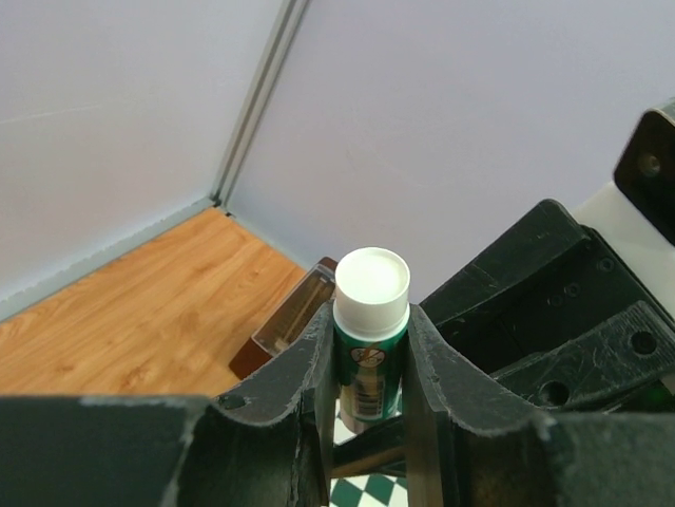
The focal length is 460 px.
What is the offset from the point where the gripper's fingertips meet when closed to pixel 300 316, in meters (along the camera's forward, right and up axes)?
(0.423, -0.057, -0.059)

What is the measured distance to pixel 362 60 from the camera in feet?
2.388

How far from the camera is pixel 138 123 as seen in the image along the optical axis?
59.7 cm

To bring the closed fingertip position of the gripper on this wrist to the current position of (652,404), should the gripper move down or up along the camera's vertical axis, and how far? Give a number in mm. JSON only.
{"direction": "down", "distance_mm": 35}

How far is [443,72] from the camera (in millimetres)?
689

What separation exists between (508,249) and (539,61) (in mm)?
587

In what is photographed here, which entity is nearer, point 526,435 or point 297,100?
point 526,435

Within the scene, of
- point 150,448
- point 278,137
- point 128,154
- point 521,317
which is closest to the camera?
point 150,448

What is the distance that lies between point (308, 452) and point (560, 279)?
0.131m

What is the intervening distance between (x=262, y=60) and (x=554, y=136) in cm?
48.3

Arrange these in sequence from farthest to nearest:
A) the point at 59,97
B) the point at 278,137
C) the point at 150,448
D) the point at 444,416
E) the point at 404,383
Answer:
1. the point at 278,137
2. the point at 59,97
3. the point at 404,383
4. the point at 444,416
5. the point at 150,448

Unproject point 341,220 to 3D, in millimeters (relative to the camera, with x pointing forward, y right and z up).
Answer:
(867, 9, 63)

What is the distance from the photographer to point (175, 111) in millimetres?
651

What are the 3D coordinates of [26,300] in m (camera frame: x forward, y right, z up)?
(0.586, -0.378, -0.058)

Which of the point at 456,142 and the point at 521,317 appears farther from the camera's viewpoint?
the point at 456,142

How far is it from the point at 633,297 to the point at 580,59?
0.594 metres

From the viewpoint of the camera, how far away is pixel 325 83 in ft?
2.515

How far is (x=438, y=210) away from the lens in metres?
0.787

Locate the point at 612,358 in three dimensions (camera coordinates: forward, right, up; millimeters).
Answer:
(140, 89, -34)

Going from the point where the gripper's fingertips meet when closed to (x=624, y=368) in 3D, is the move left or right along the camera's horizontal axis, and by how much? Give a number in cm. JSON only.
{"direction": "right", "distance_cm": 8.0}

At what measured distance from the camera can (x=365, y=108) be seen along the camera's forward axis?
2.488 feet

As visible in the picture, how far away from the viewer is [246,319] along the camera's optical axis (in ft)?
2.307

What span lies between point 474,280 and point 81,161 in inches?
20.77

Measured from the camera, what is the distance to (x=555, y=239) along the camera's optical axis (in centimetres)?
16.2

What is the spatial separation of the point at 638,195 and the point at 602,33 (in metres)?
0.569

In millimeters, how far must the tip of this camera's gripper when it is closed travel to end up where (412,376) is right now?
45

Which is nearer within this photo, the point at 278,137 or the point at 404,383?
the point at 404,383
